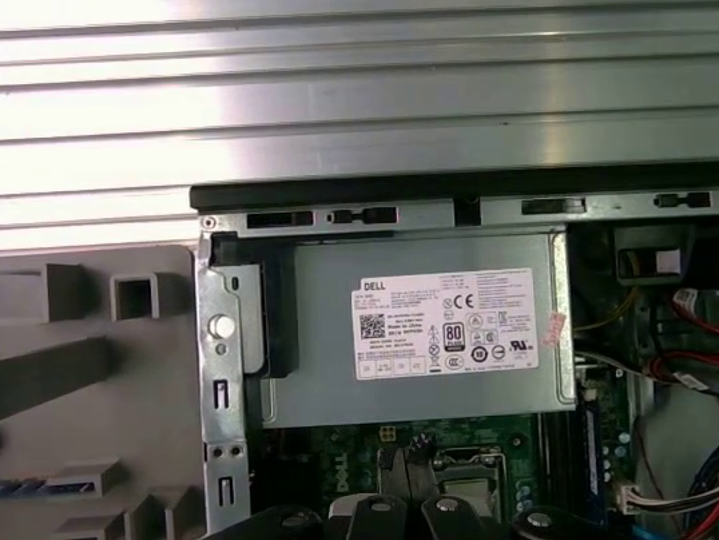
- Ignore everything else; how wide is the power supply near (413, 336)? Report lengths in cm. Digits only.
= 7.6
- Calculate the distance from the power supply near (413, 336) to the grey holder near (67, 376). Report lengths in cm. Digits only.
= 22.8
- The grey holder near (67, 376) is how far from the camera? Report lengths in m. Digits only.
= 0.319
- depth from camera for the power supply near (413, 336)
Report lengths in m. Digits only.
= 0.223
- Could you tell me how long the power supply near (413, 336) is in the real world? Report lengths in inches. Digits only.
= 4.5
